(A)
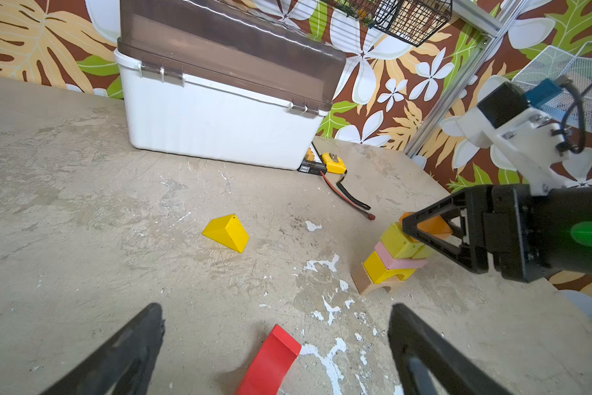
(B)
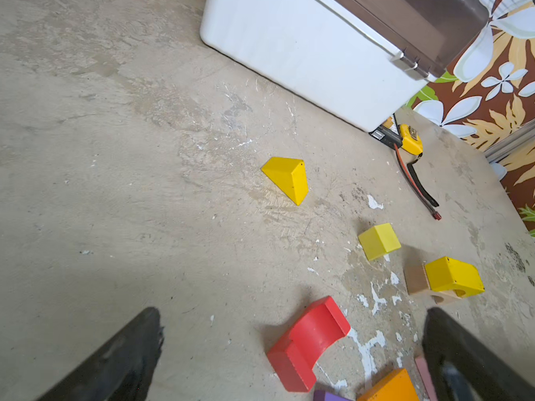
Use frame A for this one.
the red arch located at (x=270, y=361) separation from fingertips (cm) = 15
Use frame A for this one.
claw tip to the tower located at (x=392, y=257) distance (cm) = 23
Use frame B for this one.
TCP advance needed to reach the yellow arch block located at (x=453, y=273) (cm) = 15
